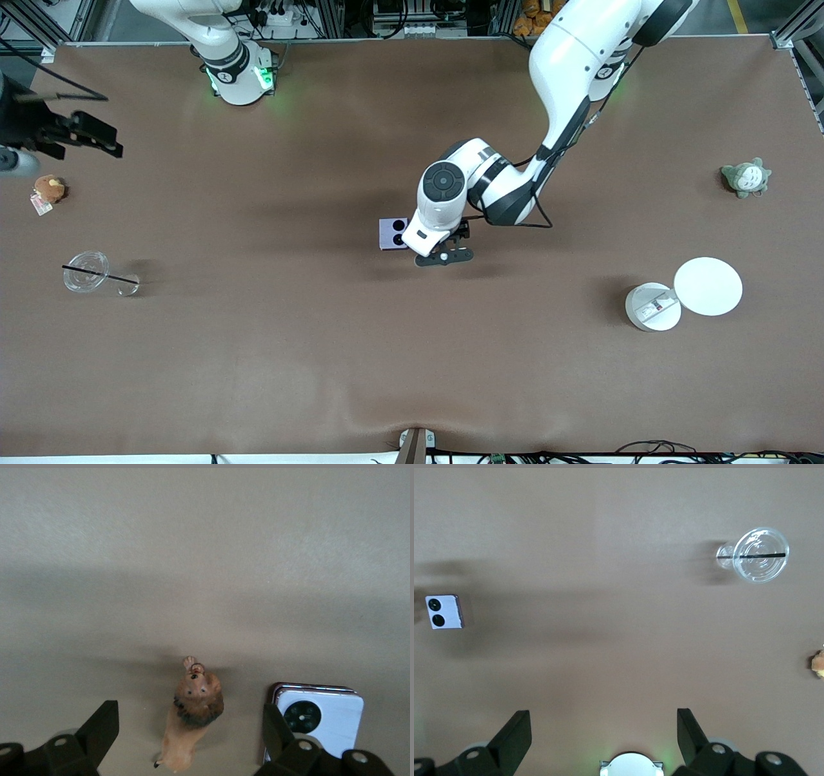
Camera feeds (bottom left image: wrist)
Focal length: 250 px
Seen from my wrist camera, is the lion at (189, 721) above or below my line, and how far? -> Down by 0.1 centimetres
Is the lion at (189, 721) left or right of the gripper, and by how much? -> Left by 0.1 centimetres
